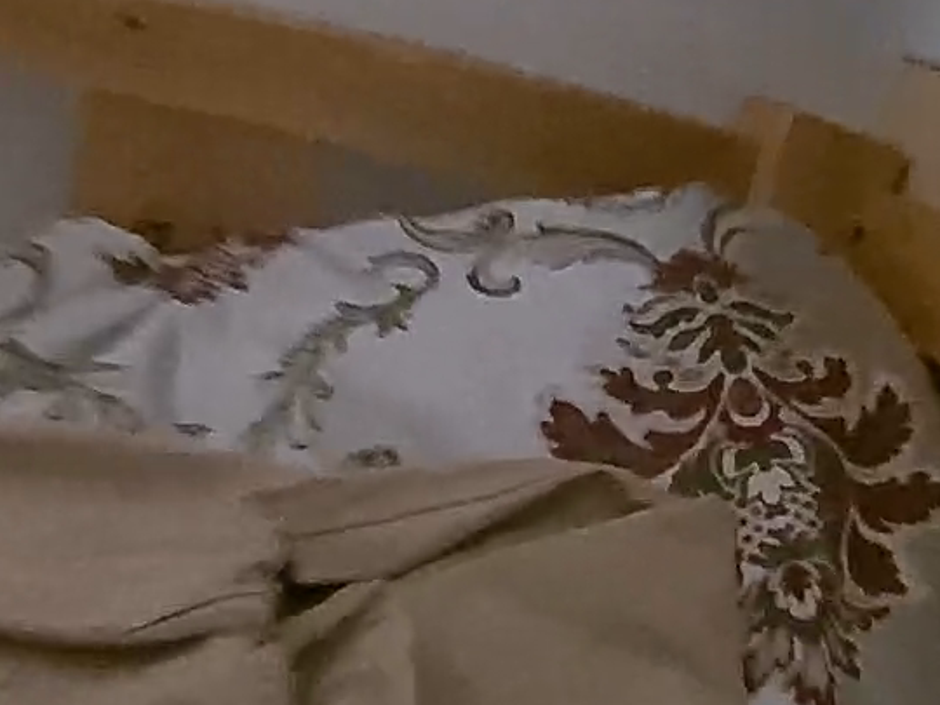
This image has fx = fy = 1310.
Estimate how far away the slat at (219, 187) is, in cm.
63.1
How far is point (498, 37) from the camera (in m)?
0.659
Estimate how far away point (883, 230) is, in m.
0.579
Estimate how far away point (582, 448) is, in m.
0.427
